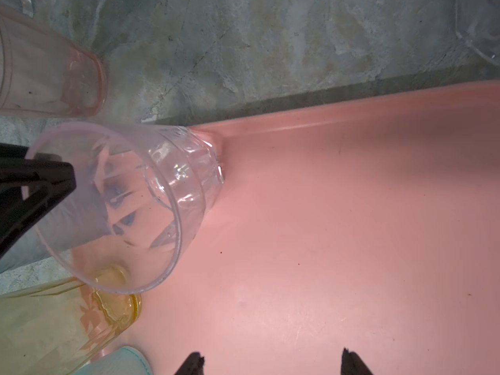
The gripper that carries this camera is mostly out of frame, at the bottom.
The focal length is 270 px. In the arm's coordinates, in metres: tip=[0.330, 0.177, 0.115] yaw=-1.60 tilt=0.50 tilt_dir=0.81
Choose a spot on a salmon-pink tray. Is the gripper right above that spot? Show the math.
Salmon-pink tray: at (374, 241)
Where the gripper would land: (322, 269)
Offset right in the image: about 0.033 m
Offset up in the image: about 0.022 m
Image right, in the arm's axes = (cos(yaw), sin(yaw)) = (cos(-1.60), sin(-1.60)) = (-0.029, -1.000)
Image up, in the arm's axes = (-sin(yaw), cos(yaw)) = (1.000, -0.029)
Move = offset right * image right + offset up * image up = 0.033 * (-0.029, -1.000) + 0.022 * (1.000, -0.029) = (0.021, -0.034) m
Goal = tip + move = (0.330, 0.177) + (0.021, -0.034) = (0.351, 0.143) m
Length of the move = sqrt(0.021^2 + (-0.034)^2) = 0.040 m
Lined up (within 0.02 m)? 0.040 >= 0.02, so no
